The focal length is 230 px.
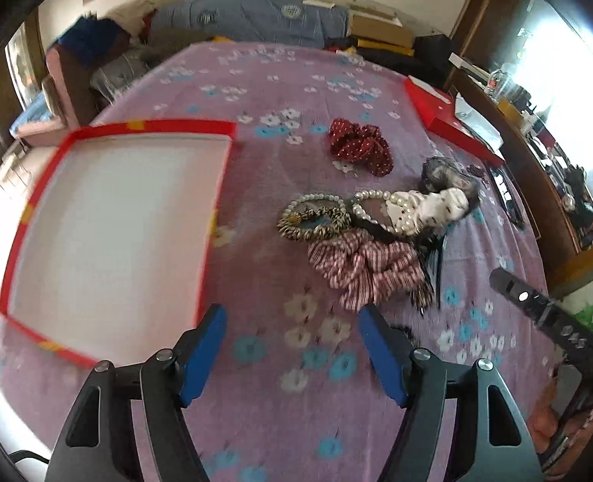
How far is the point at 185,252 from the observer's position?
18.5 centimetres

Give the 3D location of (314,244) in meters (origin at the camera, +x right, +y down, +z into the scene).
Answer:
(0.015, 0.003, 0.194)

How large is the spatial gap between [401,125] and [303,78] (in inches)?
8.26

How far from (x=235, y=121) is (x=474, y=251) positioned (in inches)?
14.67

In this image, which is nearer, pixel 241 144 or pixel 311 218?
pixel 311 218

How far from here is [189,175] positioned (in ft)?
0.723

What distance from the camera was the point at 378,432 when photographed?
14.3 cm

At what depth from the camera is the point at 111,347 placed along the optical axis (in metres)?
0.133

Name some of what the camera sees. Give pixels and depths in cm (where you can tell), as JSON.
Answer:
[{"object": "box lid", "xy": [117, 235], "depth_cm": 17.5}, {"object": "pink striped scrunchie", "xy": [368, 272], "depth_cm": 18.6}, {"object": "pearl strand", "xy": [375, 205]}, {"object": "white dotted scrunchie", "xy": [436, 209], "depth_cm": 18.8}, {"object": "red dotted scrunchie", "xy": [360, 144], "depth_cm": 26.0}, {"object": "purple flowered bedspread", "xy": [257, 372], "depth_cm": 15.8}]

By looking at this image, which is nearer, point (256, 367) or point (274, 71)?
point (256, 367)

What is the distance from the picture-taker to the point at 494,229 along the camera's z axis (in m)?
0.287

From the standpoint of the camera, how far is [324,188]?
0.825ft

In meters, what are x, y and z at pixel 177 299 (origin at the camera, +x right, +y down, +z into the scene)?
(-0.096, 0.046, 0.168)

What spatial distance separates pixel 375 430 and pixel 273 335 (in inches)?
5.01

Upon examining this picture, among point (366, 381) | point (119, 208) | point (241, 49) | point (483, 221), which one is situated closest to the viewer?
point (366, 381)

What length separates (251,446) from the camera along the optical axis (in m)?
0.126

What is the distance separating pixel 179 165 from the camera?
225 millimetres

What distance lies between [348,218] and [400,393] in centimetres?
15.8
